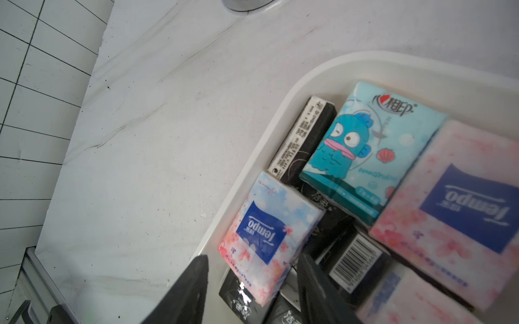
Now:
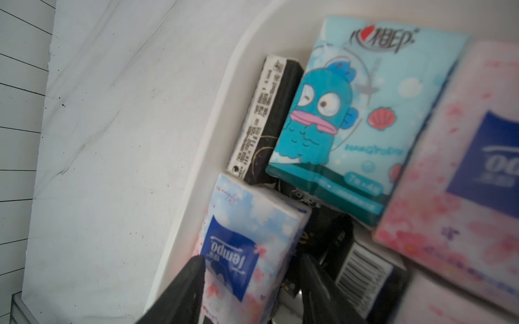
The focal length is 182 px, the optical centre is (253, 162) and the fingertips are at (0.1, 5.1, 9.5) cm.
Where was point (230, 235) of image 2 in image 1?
[265, 217]
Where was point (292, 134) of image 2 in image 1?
[323, 154]
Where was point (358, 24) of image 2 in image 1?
[379, 91]
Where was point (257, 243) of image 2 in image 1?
[286, 224]
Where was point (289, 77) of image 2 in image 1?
[325, 114]
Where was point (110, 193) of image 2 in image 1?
[143, 172]
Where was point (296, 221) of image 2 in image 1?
[317, 214]
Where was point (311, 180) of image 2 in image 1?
[332, 187]
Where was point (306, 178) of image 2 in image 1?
[328, 186]
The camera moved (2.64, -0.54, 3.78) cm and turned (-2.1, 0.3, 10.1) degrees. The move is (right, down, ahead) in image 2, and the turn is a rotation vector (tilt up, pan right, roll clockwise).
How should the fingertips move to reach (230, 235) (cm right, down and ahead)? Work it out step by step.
Match in image 1: (265, 217)
Lens distortion: small
Corrected for the turn = (265, 217) rotated by (2.1, -0.3, -10.1) degrees = (273, 207)
Disparity in x = 273 − 230 = 43 px
Pixels from centre = 273 − 253 = 20 px
Depth = (focal length × move right − pixels from centre × move ahead) / disparity = (182 × 2.64 − 20 × 3.78) / 43 = (480.48 − 75.6) / 43 = 404.88 / 43 = 9.4 cm
Right of the camera ≈ -1.2 cm
Down from the camera ≈ 3.6 cm
From the fingertips = (right, down, depth) − fingertips = (-1.2, 3.6, 9.4) − (0.1, 5.1, 9.5) = (-1.3, -1.5, -0.1) cm
Between the fingers? maybe
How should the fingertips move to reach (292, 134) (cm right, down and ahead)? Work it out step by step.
Match in image 1: (323, 154)
Lens distortion: small
Corrected for the turn = (323, 154) rotated by (2.1, -0.3, -10.1) degrees = (319, 135)
Disparity in x = 319 − 292 = 27 px
Pixels from centre = 319 − 253 = 66 px
Depth = (focal length × move right − pixels from centre × move ahead) / disparity = (182 × 2.64 − 66 × 3.78) / 27 = (480.48 − 249.48) / 27 = 231 / 27 = 8.6 cm
Right of the camera = (x − centre x) × depth / focal length = (292 − 253) × 8.6 / 182 = 1.8 cm
Down from the camera = (y − centre y) × depth / focal length = (134 − 162) × 8.6 / 182 = -1.3 cm
From the fingertips = (right, down, depth) − fingertips = (1.8, -1.3, 8.6) − (0.1, 5.1, 9.5) = (1.7, -6.4, -0.9) cm
Between the fingers? no
